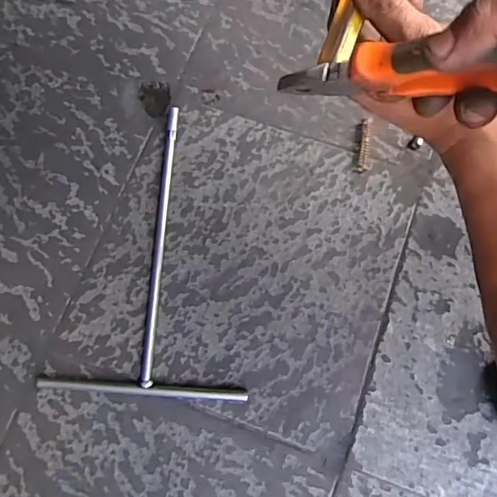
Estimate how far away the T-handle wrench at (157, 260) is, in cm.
51.6
